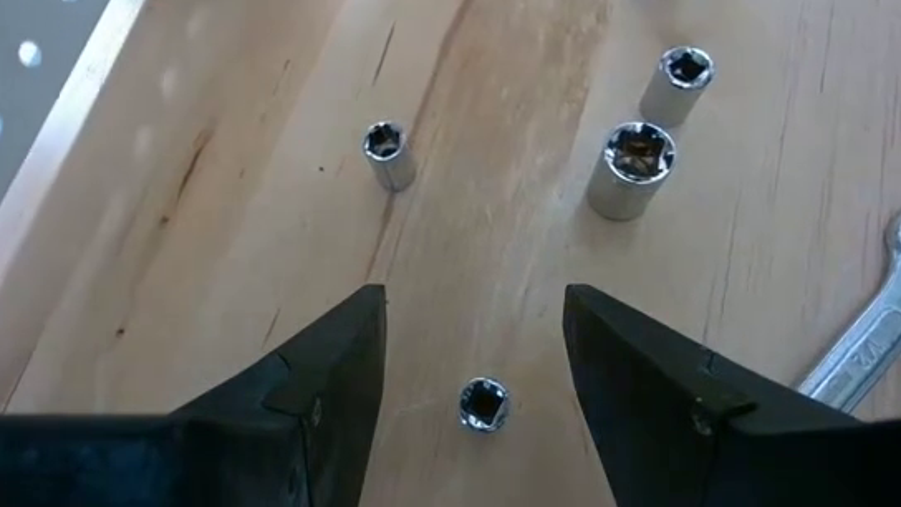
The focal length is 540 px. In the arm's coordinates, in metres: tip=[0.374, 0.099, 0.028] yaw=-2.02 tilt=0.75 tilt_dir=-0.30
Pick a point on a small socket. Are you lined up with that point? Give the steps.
Small socket: pixel (481, 401)
Spot straight below the gripper: (490, 337)
Offset right in the picture ~ -0.002 m
Offset up in the picture ~ -0.017 m
Picture right, in the arm's axes = (cos(yaw), sin(yaw)) = (cos(-2.02), sin(-2.02)) = (-0.434, -0.901)
Picture up, in the arm's axes = (-sin(yaw), cos(yaw)) = (0.901, -0.434)
Move = offset right * picture right + offset up * picture up = -0.002 * (-0.434, -0.901) + (-0.017) * (0.901, -0.434) = (-0.014, 0.009) m
Goal = tip + move = (0.374, 0.099) + (-0.014, 0.009) = (0.360, 0.108) m
Length of the move = sqrt((-0.014)**2 + 0.009**2) = 0.017 m
Lined up (within 0.02 m)? 0.017 < 0.02, so yes
